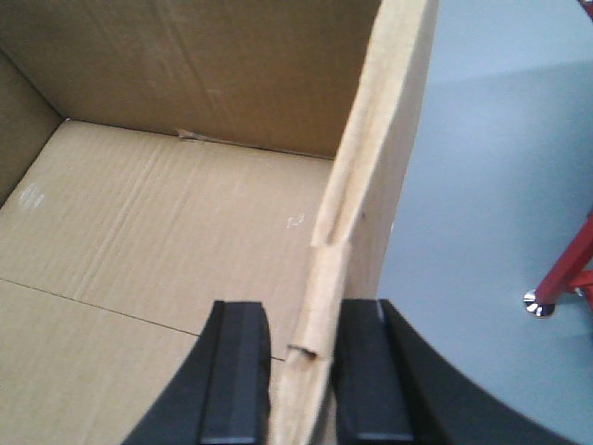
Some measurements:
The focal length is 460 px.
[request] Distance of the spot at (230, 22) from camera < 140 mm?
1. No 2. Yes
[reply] 1
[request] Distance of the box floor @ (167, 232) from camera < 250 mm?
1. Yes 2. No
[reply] 2
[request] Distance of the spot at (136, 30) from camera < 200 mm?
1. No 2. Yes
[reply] 1
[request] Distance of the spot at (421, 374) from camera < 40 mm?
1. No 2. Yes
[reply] 1
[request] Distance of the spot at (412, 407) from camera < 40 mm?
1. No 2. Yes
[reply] 1
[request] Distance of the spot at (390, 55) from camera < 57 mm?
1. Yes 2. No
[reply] 2
